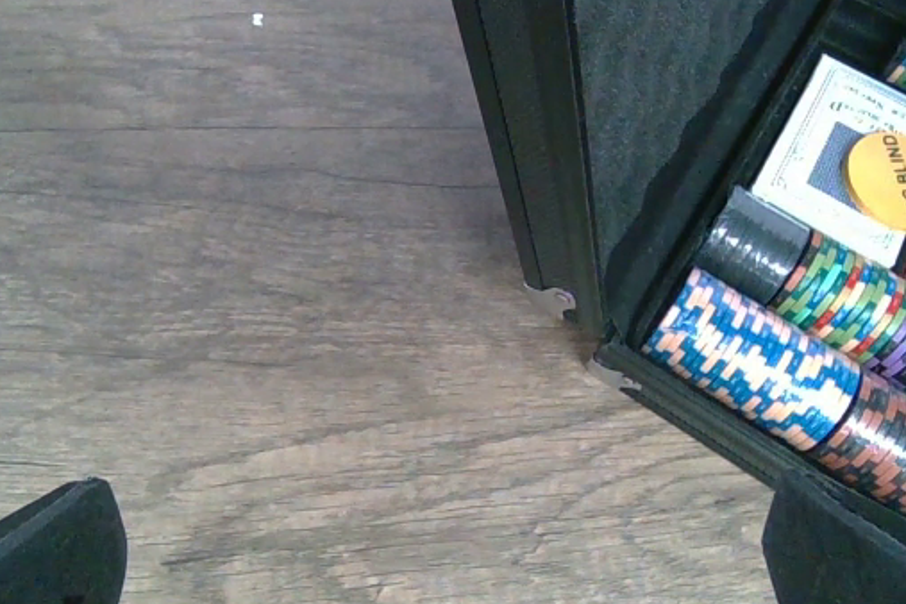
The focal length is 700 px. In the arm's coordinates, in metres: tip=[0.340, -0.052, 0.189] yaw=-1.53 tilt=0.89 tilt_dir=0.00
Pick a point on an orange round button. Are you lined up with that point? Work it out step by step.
Orange round button: pixel (901, 186)
Going straight down, the gripper lands at: (421, 572)
Error right in the image ≈ 0.203 m
Error up in the image ≈ 0.147 m
Image right, in the arm's axes = (cos(yaw), sin(yaw)) = (cos(-1.53), sin(-1.53)) = (0.041, -0.999)
Image up, in the arm's axes = (-sin(yaw), cos(yaw)) = (0.999, 0.041)
Move = error right × image right + error up × image up = 0.203 × (0.041, -0.999) + 0.147 × (0.999, 0.041) = (0.155, -0.197) m
Target = tip + move = (0.340, -0.052) + (0.155, -0.197) = (0.495, -0.249) m
Distance to move = √(0.155² + (-0.197)²) = 0.251 m
Lined up (within 0.02 m)? 0.251 ≥ 0.02, so no
